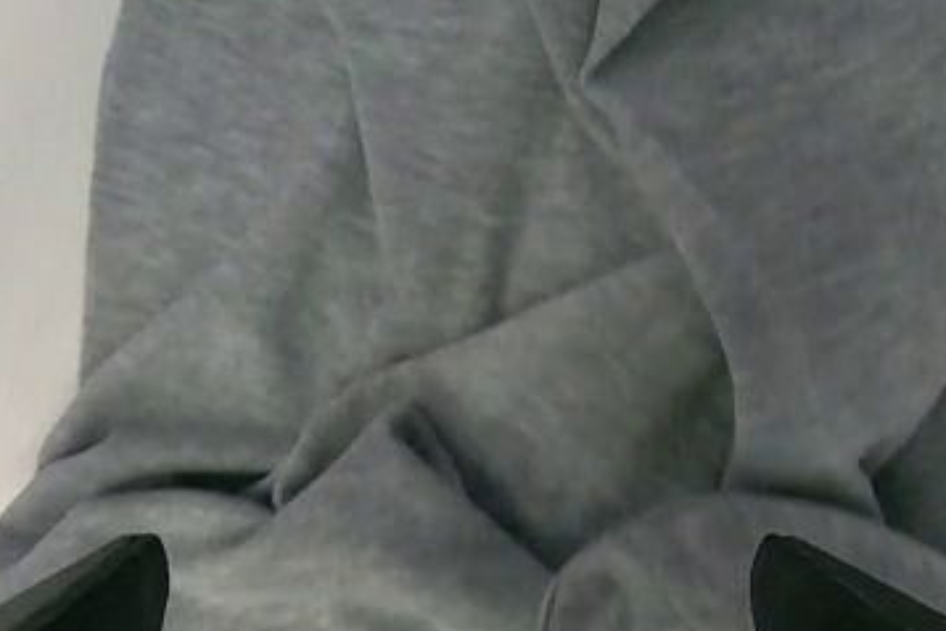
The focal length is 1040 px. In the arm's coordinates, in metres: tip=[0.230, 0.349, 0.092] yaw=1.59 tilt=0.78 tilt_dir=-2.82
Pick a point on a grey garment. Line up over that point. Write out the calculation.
Grey garment: pixel (553, 252)
Going straight down, the gripper lands at: (549, 484)
Error right in the picture ≈ 0.000 m
Error up in the picture ≈ 0.046 m
Picture right, in the arm's axes = (cos(yaw), sin(yaw)) = (cos(1.59), sin(1.59)) = (-0.019, 1.000)
Picture up, in the arm's axes = (-sin(yaw), cos(yaw)) = (-1.000, -0.019)
Move = error right × picture right + error up × picture up = 0.000 × (-0.019, 1.000) + 0.046 × (-1.000, -0.019) = (-0.046, -0.001) m
Goal = tip + move = (0.230, 0.349) + (-0.046, -0.001) = (0.184, 0.348) m
Distance to move = √((-0.046)² + (-0.001)²) = 0.046 m
Lined up before the move (within 0.02 m)? 0.046 ≥ 0.02, so no
